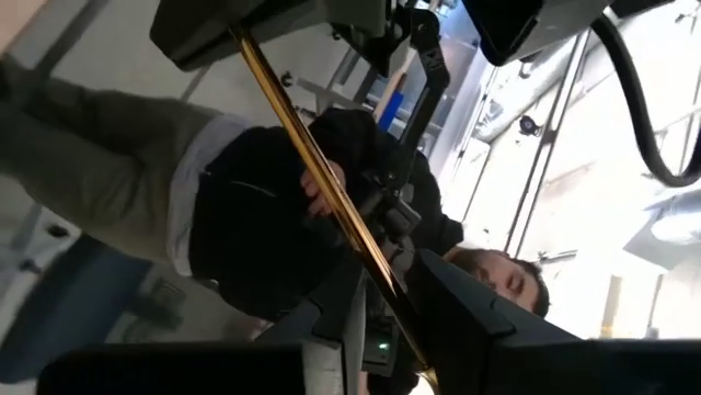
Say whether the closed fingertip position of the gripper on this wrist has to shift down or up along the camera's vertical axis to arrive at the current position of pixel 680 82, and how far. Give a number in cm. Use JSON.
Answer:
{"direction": "up", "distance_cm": 93.0}

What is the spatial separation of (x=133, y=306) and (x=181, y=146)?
42.66 inches

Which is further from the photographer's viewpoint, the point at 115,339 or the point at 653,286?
the point at 653,286

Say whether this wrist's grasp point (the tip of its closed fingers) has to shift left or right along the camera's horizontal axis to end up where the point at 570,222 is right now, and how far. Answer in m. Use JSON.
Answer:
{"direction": "right", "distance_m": 1.994}

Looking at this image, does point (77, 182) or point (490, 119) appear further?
point (490, 119)

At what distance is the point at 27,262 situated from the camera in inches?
53.61

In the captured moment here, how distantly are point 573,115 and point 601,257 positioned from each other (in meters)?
1.878

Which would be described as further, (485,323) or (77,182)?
(77,182)

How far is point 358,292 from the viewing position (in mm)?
79

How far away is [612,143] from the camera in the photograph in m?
3.225

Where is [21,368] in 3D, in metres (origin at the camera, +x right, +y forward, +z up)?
(-0.958, 1.017, -0.481)

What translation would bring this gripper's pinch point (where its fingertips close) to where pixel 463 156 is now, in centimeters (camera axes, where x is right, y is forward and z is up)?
(148.3, 467.0, 62.3)

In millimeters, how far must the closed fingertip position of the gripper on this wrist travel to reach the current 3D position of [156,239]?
688

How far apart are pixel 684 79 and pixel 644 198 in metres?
0.976

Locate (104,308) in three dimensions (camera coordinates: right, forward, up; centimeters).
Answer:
(-88.0, 124.3, -38.1)

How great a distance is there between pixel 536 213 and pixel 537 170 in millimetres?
470

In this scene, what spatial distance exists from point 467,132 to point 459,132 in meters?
0.100

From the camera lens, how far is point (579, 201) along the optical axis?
325.4 centimetres

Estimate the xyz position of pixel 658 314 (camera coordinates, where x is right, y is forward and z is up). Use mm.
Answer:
(1823, 2092, -674)

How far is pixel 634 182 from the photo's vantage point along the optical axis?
2.784 m

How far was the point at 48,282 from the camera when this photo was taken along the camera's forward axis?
104.6 centimetres

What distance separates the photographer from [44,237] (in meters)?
1.402

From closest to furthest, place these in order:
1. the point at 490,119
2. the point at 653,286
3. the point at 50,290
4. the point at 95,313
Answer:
the point at 50,290, the point at 95,313, the point at 653,286, the point at 490,119

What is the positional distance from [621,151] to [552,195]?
29.40 inches

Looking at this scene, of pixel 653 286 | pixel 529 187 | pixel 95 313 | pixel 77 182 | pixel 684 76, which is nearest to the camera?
pixel 77 182

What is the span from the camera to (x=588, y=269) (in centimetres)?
281.3

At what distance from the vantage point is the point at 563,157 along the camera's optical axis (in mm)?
3771
